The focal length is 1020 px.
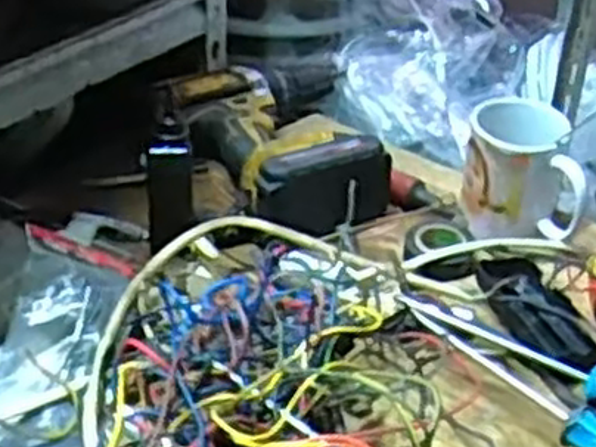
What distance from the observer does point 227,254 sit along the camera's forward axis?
806 millimetres

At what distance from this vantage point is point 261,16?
1.086 metres

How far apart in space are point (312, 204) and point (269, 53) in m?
0.390

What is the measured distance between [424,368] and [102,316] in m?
0.223

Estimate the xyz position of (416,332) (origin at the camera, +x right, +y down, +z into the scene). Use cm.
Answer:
(8.5, 7.8, 72.3)

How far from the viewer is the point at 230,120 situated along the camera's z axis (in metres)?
0.875

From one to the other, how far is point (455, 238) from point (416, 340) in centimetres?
13.0

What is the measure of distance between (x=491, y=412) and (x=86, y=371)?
0.887 ft

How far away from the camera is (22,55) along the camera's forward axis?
0.883m

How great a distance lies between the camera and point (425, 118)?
3.192 ft

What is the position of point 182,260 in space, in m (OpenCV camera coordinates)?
(-0.087, 0.028, 0.783)

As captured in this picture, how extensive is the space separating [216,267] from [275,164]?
0.090 metres

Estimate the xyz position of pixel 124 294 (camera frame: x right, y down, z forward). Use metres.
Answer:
(-0.118, 0.048, 0.713)

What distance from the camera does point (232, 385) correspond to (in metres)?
0.622

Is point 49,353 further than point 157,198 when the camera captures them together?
No

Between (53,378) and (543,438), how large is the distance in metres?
0.321

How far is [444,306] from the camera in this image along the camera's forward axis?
0.744 meters

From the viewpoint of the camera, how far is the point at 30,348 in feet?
2.242

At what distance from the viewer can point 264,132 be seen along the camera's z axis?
2.922 feet
